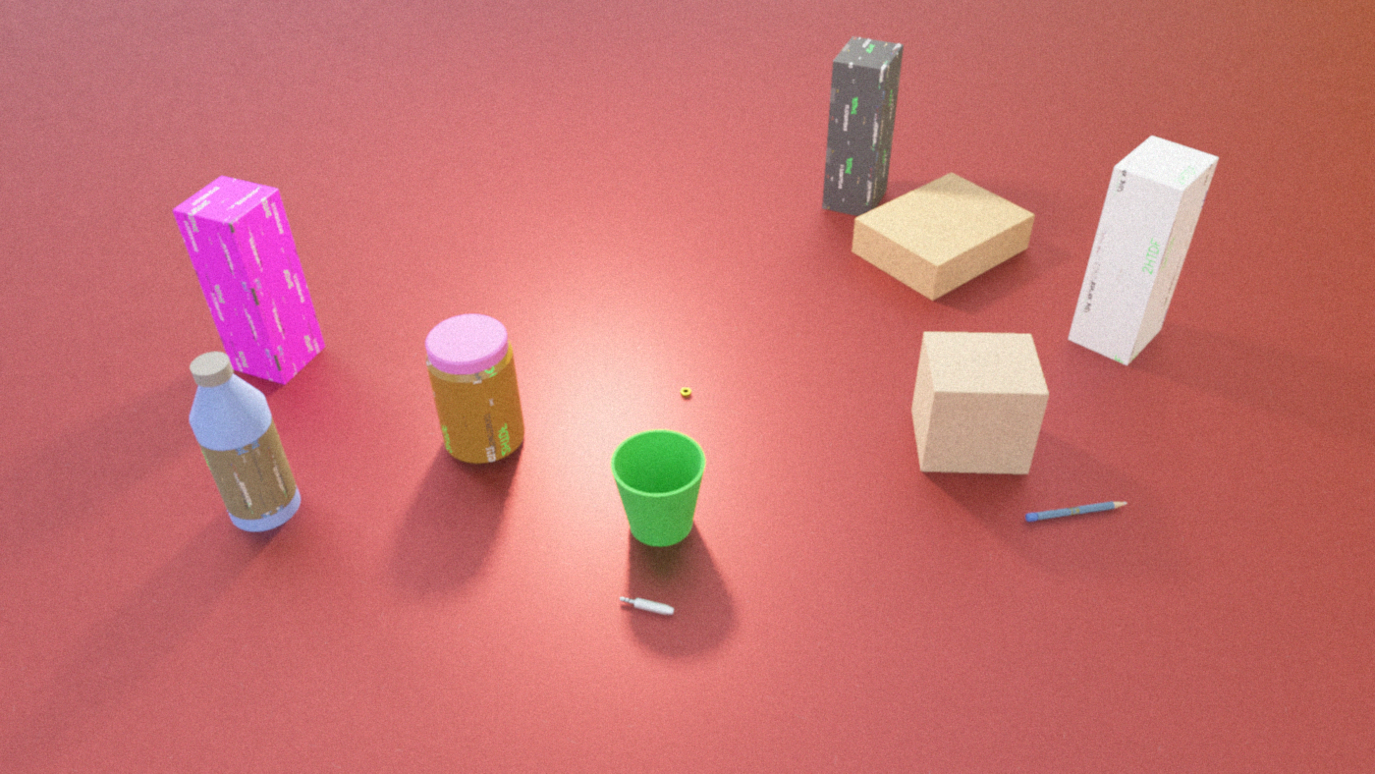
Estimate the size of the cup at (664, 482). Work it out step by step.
True span ≈ 9.8 cm
Endpoints: (647, 430), (682, 538)
Span in the image = √((682 - 647)² + (538 - 430)²) = 114 px
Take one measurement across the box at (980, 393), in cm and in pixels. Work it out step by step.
True span ≈ 12.7 cm
Endpoints: (978, 471), (982, 333)
Span in the image = √((982 - 978)² + (471 - 333)²) = 138 px
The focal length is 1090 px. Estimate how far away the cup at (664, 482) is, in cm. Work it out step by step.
Distance from the camera = focal length × true span / span in the image = 1090 × 9.8 / 114 = 93.7 cm
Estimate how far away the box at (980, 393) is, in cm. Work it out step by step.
Distance from the camera = focal length × true span / span in the image = 1090 × 12.7 / 138 = 100.3 cm
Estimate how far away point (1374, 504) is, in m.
0.972
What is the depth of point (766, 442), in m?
1.045
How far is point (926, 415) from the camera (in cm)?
98.6
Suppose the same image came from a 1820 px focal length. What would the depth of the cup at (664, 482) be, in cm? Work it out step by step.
Distance from the camera = focal length × true span / span in the image = 1820 × 9.8 / 114 = 156.5 cm
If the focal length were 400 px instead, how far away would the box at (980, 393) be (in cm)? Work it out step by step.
Distance from the camera = focal length × true span / span in the image = 400 × 12.7 / 138 = 36.8 cm
